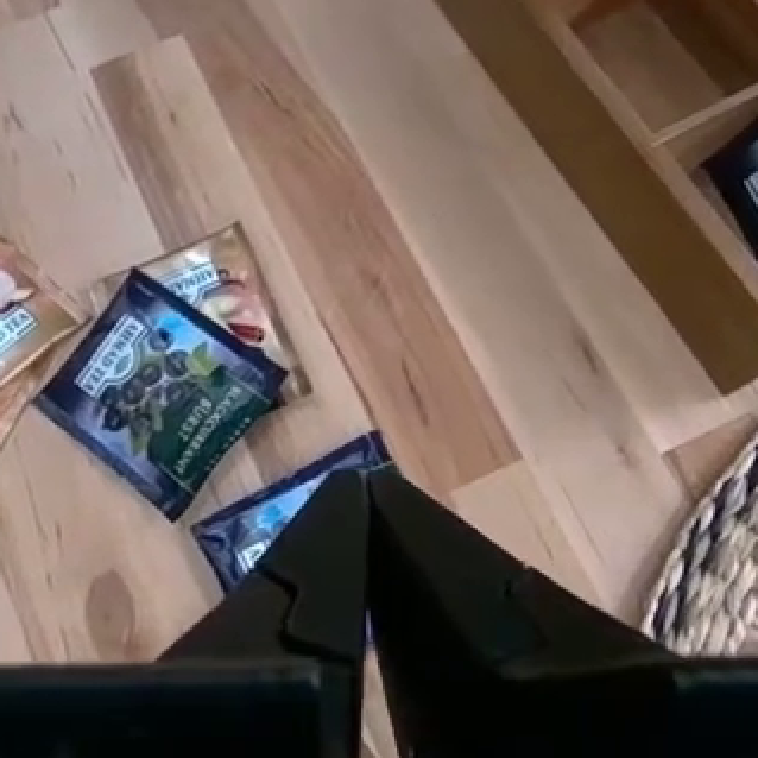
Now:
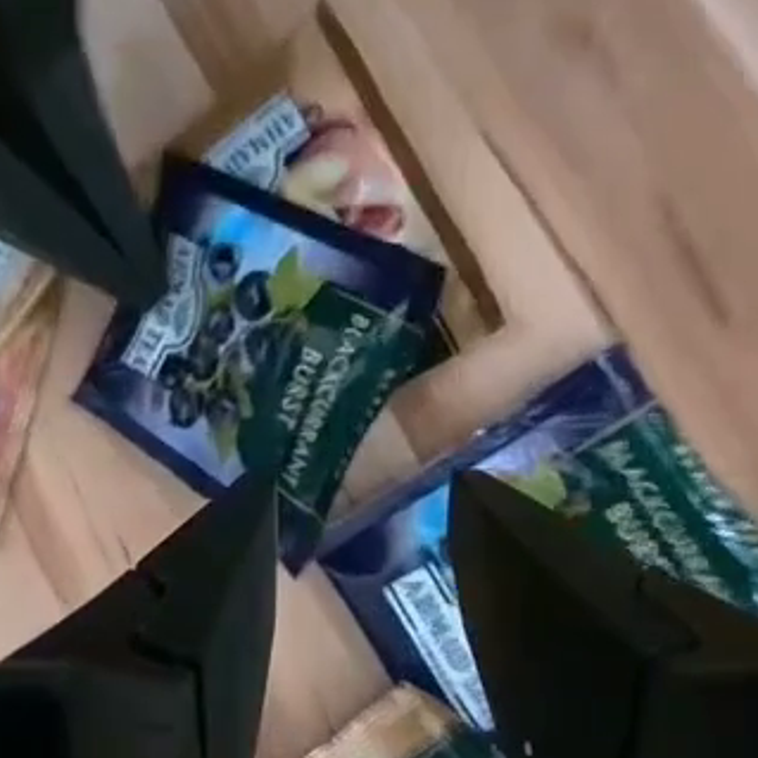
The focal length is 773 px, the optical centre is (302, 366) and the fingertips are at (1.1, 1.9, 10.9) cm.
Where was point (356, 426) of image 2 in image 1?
[223, 444]
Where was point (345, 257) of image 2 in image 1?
[232, 351]
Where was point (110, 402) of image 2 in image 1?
[61, 410]
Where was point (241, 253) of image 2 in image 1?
[173, 337]
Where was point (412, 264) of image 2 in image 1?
[268, 364]
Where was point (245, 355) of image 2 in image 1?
[164, 395]
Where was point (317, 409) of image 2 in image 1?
[202, 432]
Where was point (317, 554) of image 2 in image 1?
[188, 519]
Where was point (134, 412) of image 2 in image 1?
[78, 418]
